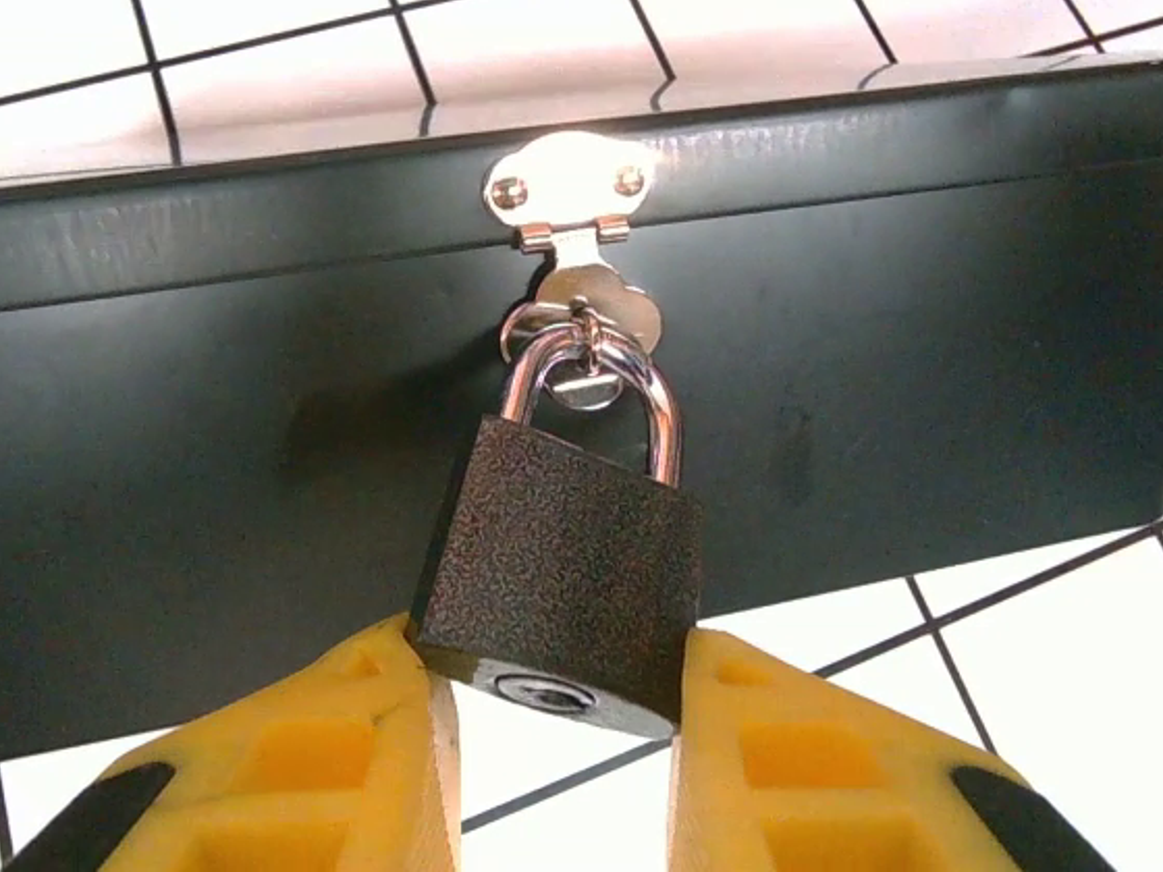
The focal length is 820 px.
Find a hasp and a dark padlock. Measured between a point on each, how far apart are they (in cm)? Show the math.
Hasp: pixel (570, 187), depth ≈ 13.5 cm
Dark padlock: pixel (565, 571), depth ≈ 8.9 cm
Difference in the image plane ≈ 5.2 cm
Depth difference = 13.5 - 8.9 = 4.6 cm
Total distance = sqrt(difference in the image plane^2 + depth difference^2) = sqrt(5.2^2 + 4.6^2) = 6.9 cm
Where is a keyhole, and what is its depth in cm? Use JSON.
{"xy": [545, 692], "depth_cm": 9.0}
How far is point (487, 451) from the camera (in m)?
0.093
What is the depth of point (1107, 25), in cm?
37.7
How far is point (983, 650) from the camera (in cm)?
28.4
